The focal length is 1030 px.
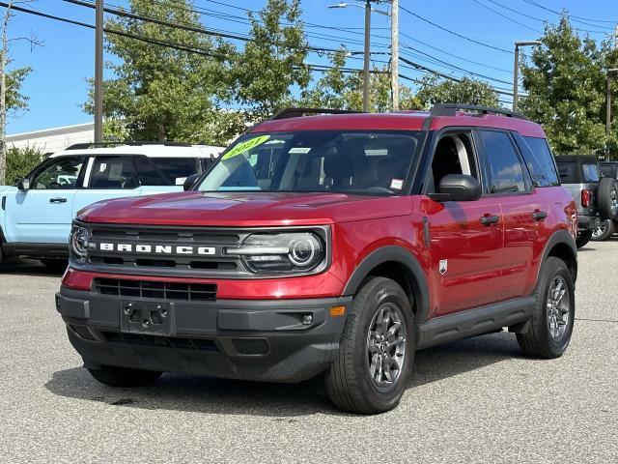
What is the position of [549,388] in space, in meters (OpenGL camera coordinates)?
(1.70, -1.10, -7.29)

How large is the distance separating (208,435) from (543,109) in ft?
139

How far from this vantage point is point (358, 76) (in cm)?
5697

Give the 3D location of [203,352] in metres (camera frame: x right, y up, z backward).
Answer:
(-0.61, -0.69, -5.91)

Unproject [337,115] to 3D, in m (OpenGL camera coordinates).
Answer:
(0.21, 0.87, -7.69)

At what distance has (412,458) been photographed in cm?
529

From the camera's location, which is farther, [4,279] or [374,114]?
[4,279]

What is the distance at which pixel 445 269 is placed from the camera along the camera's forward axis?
22.7ft

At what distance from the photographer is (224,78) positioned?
31.9 metres

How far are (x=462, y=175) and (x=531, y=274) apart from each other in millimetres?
1665

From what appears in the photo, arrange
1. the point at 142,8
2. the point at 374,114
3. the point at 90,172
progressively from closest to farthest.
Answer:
the point at 374,114, the point at 90,172, the point at 142,8

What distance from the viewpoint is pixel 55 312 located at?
11312mm

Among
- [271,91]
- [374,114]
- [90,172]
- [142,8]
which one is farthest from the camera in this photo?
[142,8]

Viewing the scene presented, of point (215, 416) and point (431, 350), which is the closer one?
point (215, 416)

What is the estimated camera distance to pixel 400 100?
219 ft

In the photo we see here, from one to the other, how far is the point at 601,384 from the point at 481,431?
187cm

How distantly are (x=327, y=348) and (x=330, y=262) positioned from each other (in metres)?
0.49

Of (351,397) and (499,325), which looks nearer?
(351,397)

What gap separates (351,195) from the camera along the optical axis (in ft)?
21.8

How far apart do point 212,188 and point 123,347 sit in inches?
68.0

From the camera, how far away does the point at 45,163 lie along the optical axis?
51.5 ft

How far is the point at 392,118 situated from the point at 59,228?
9.25 metres

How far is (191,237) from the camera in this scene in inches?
233
